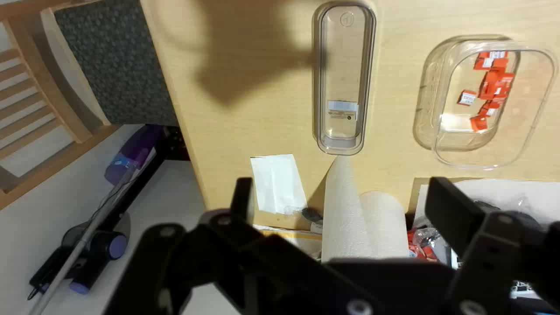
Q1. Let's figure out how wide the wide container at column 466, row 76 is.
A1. Roughly 194 millimeters

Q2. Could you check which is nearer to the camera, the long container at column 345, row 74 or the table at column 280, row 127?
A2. The long container

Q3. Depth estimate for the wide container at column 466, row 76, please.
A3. Roughly 505 millimeters

